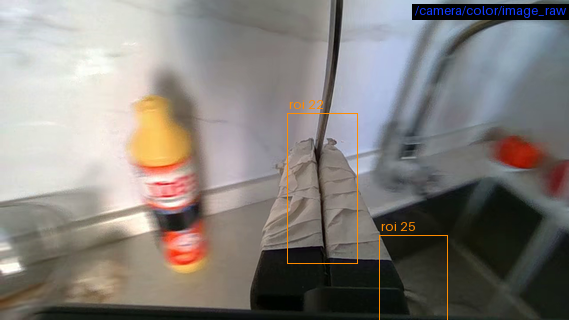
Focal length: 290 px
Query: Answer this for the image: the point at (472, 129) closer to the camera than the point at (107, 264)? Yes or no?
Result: no
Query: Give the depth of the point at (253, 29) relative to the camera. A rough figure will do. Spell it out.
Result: thirty-three centimetres
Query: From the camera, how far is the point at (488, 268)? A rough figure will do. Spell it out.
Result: seventy centimetres
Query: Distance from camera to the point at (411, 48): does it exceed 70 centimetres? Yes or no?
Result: no
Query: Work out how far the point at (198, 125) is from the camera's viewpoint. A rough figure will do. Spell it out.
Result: thirty-eight centimetres
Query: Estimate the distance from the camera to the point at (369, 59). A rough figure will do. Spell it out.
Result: forty-three centimetres
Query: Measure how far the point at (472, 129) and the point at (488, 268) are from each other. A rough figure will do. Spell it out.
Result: thirty-four centimetres
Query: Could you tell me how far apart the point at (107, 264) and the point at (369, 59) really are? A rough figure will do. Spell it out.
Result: forty-six centimetres
